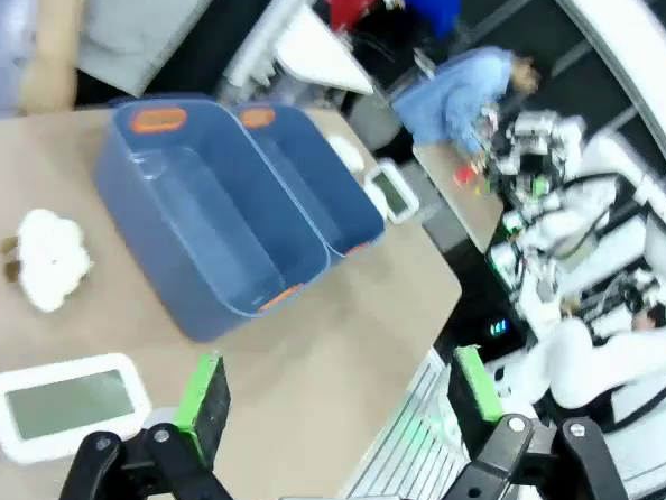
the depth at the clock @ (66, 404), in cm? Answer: About 25.0 cm
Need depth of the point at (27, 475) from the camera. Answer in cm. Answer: About 22.4 cm
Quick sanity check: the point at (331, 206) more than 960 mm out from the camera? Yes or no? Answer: No
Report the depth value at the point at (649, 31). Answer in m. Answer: About 2.405 m
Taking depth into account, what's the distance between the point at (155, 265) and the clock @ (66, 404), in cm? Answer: About 17.8 cm
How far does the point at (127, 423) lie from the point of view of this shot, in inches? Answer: About 11.0 in
